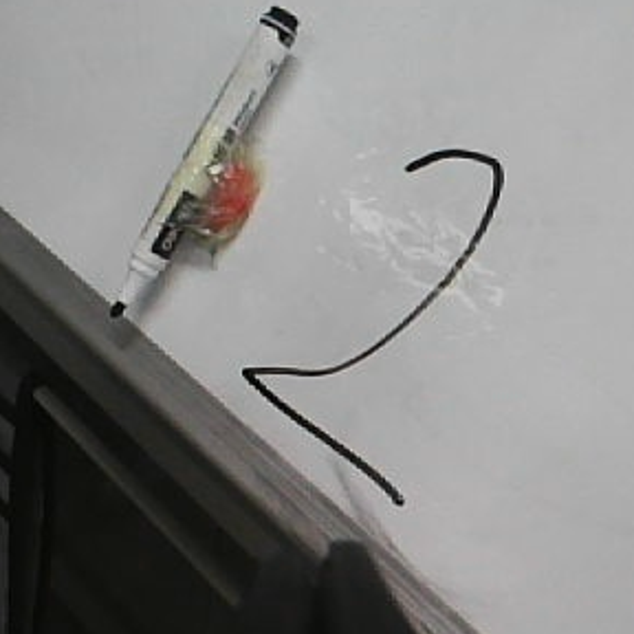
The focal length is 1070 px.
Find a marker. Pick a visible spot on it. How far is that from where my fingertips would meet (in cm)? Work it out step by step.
Where the fingertips would meet: at (329, 628), depth ≈ 11.7 cm
Marker: at (238, 100), depth ≈ 42.2 cm
Ahead = object depth − fingertip depth = 42.2 − 11.7 = 30.5 cm
Right of the fingertips ≈ -3.4 cm
Down from the fingertips ≈ -12.4 cm
Distance = √(ahead² + right² + down²) = √(30.5² + (-3.4)² + (-12.4)²) = 33.1 cm
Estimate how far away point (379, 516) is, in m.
0.371
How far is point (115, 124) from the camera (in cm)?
48.7
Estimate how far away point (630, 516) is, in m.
0.327
